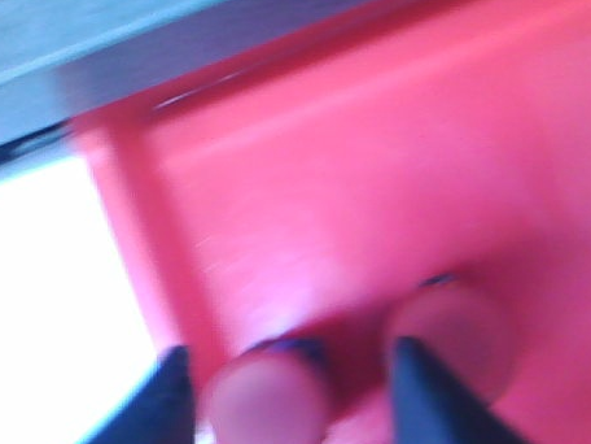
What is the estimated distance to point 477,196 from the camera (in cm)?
26.8

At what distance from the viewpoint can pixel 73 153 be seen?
0.950 ft

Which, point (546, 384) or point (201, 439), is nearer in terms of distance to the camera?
point (201, 439)

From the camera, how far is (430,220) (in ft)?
0.881

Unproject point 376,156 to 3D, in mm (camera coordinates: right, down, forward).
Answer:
(35, -28, 274)

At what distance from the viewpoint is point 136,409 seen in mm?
88

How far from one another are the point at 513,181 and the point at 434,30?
0.073 m

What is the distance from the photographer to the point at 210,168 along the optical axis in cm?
28.0

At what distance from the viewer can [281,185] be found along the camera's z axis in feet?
0.907

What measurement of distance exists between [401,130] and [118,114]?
119 millimetres

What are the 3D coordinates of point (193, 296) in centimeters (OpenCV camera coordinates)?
(-4.1, 3.0, 25.6)

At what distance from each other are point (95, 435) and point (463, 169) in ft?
0.711

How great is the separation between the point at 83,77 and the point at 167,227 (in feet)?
0.240

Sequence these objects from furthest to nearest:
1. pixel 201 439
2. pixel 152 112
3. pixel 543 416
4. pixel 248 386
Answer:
pixel 152 112
pixel 543 416
pixel 248 386
pixel 201 439

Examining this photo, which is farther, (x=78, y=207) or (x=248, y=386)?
(x=78, y=207)

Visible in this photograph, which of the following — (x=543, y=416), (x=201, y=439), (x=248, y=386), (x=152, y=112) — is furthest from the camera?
(x=152, y=112)

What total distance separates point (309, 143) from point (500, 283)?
0.099m

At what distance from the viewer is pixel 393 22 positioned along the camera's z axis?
275mm

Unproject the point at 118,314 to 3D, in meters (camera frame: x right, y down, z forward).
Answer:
(-0.077, 0.040, 0.278)

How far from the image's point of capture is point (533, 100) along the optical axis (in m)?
0.271

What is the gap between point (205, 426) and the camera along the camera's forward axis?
0.087 meters

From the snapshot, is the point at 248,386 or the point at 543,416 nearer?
the point at 248,386

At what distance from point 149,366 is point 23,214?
0.089 metres
